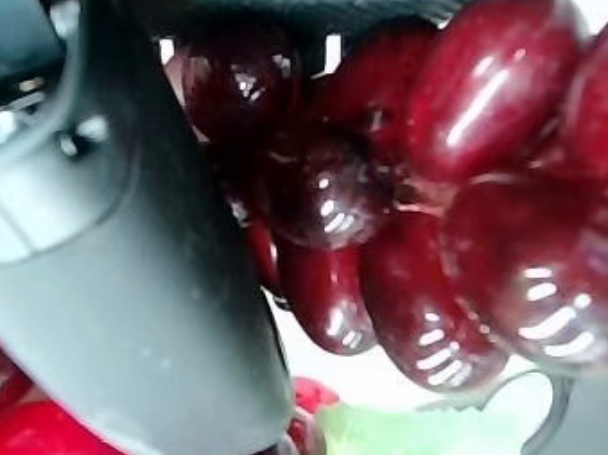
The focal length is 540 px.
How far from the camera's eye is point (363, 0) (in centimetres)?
8.5

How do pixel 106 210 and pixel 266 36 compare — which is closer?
pixel 106 210

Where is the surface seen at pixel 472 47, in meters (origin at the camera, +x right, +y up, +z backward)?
(0.024, 0.027, -0.083)

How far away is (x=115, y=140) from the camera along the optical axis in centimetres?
5.7

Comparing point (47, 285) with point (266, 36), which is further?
point (266, 36)

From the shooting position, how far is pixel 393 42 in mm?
95

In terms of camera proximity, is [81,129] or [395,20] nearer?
[81,129]

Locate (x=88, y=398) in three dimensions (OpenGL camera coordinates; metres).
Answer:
(-0.029, -0.023, -0.072)

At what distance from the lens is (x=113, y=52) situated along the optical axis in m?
0.06

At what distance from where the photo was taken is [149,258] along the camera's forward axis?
0.212 feet

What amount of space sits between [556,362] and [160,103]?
0.07m

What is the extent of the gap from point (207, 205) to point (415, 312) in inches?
1.61

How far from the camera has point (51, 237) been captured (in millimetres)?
57

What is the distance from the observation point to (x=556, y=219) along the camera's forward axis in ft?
0.27

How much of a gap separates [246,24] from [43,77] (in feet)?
0.14

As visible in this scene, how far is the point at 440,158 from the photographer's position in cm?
9.0

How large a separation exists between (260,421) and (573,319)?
0.151 feet

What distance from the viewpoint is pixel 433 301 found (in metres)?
0.09

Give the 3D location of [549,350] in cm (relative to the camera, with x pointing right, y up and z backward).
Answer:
(3.3, -1.7, -8.1)

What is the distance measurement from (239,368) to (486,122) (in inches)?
2.04
